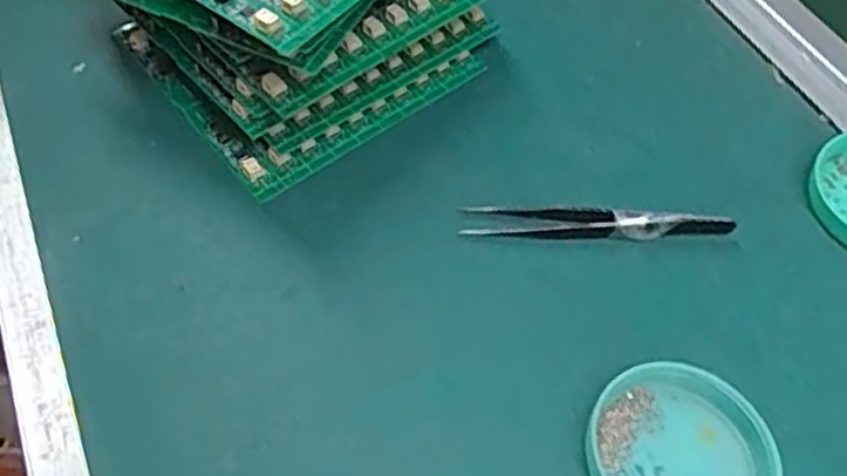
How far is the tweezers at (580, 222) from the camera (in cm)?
35.8
